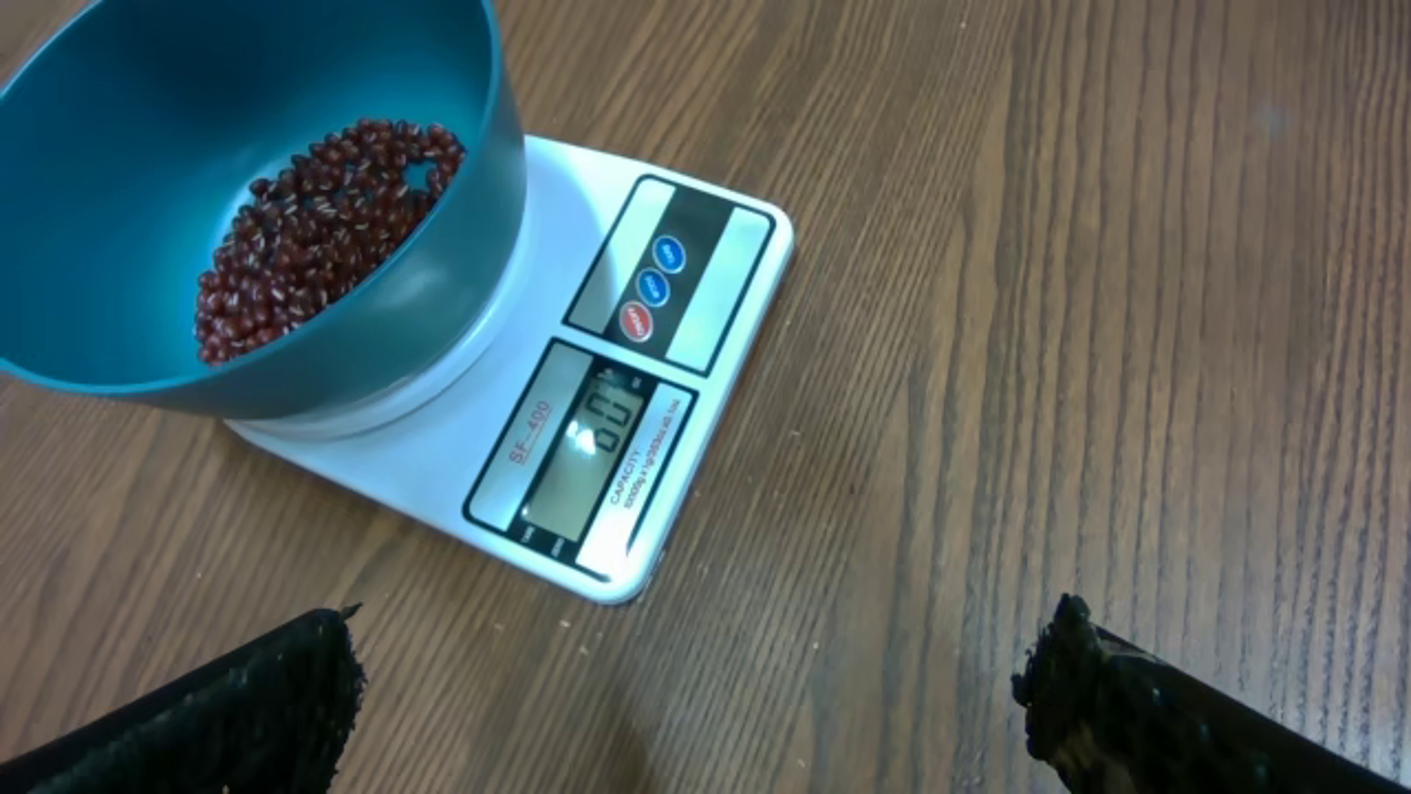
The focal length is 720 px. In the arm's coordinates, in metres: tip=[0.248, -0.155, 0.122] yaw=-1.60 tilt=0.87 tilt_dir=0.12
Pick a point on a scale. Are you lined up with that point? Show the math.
Scale: pixel (660, 331)
Where the gripper would land, going straight down: (783, 682)
Gap right in the image ≈ -0.036 m
Gap up in the image ≈ 0.113 m
Image right, in the arm's axes = (cos(yaw), sin(yaw)) = (cos(-1.60), sin(-1.60)) = (-0.029, -1.000)
Image up, in the arm's axes = (-sin(yaw), cos(yaw)) = (1.000, -0.029)
Move = gap right · image right + gap up · image up = -0.036 · (-0.029, -1.000) + 0.113 · (1.000, -0.029) = (0.114, 0.033) m
Target = tip + move = (0.248, -0.155) + (0.114, 0.033) = (0.362, -0.122) m
Distance to move = √(0.114² + 0.033²) = 0.119 m
Lined up (within 0.02 m)? 0.119 ≥ 0.02, so no
